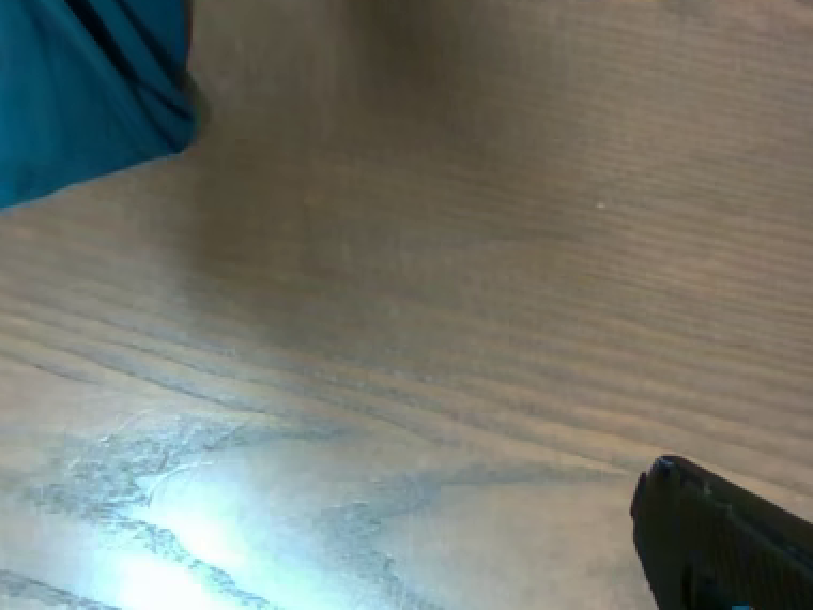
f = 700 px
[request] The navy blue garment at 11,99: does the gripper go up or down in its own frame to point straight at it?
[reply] up
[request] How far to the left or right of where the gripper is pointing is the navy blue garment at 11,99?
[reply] left by 3.5 inches
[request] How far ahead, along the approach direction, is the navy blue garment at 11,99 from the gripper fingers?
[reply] roughly 5.4 inches
